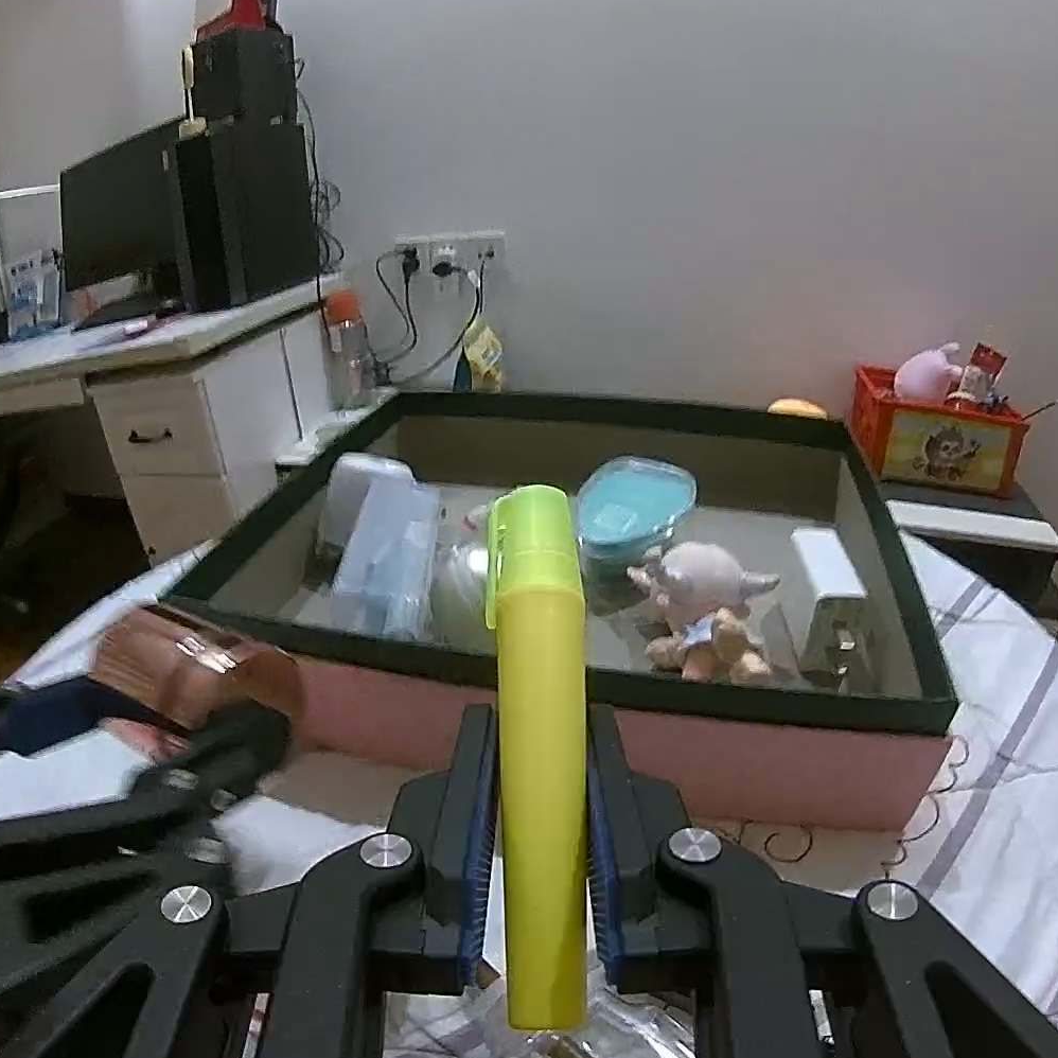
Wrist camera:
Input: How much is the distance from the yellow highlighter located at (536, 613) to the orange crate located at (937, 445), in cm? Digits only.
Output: 116.3
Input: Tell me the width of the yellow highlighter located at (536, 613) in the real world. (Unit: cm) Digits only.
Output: 1.3
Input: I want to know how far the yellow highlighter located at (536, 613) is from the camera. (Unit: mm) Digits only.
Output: 110
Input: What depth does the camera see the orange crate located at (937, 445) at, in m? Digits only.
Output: 0.995
